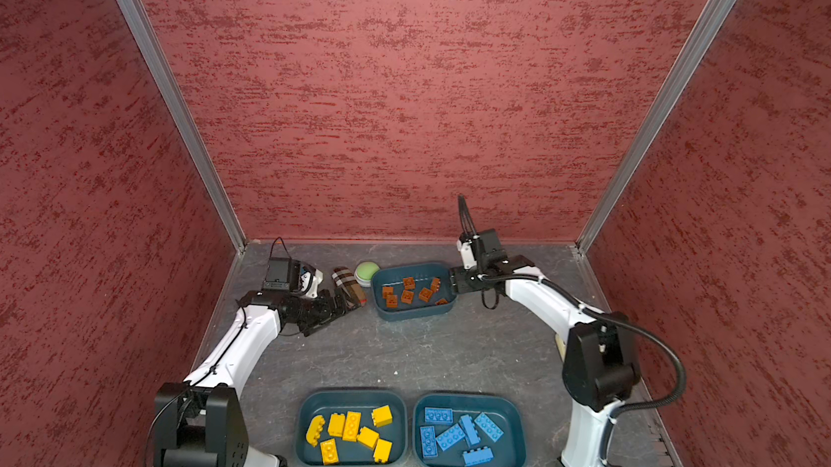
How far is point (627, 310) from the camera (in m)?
1.05
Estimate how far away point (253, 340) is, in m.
0.54
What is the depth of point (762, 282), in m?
0.67
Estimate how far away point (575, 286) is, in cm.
114.1
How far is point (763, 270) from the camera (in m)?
0.67
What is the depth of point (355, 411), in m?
0.86
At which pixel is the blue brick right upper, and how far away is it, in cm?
(470, 433), 81.6 cm
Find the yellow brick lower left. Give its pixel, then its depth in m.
(337, 424), 0.825 m
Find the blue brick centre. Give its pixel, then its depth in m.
(454, 435), 0.818 m
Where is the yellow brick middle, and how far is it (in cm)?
(367, 437), 80.9 cm
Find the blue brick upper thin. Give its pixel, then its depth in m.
(440, 414), 0.849 m
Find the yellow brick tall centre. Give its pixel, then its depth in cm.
(353, 418), 85.1 cm
